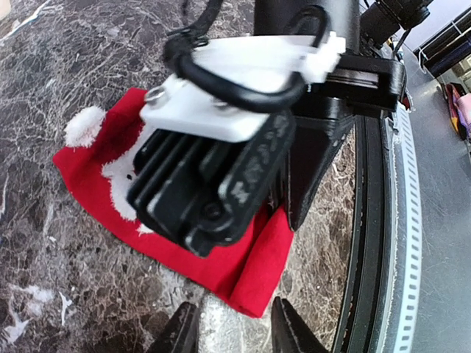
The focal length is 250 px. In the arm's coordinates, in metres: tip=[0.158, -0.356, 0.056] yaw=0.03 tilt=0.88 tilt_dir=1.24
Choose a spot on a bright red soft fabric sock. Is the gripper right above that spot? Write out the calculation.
Bright red soft fabric sock: at (243, 272)
Spot straight below the gripper: (201, 299)
Error right in the image ≈ 0.020 m
Error up in the image ≈ 0.015 m
Image right, in the arm's axes = (cos(yaw), sin(yaw)) = (cos(0.03), sin(0.03)) = (1.000, 0.030)
Image up, in the arm's axes = (-sin(yaw), cos(yaw)) = (-0.030, 1.000)
Move = error right × image right + error up × image up = 0.020 × (1.000, 0.030) + 0.015 × (-0.030, 1.000) = (0.020, 0.016) m
Target = tip + move = (0.158, -0.356) + (0.020, 0.016) = (0.178, -0.340) m
Length of the move = √(0.020² + 0.016²) = 0.026 m
Lined up (within 0.02 m)? 0.026 ≥ 0.02, so no
